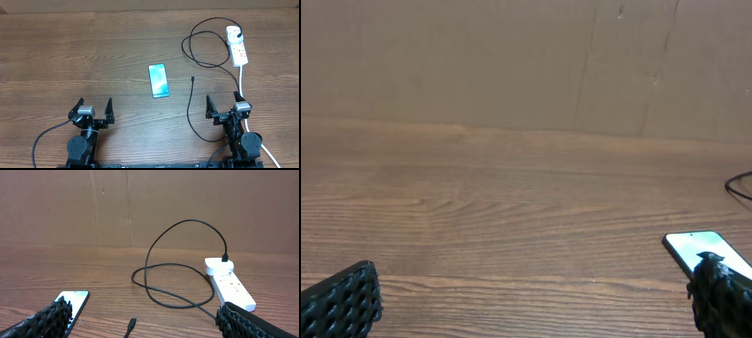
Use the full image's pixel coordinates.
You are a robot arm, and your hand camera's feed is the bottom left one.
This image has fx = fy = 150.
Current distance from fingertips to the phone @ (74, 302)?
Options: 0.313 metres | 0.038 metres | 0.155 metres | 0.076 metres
0.313 metres

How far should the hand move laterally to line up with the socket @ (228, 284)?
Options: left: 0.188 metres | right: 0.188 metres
right: 0.188 metres

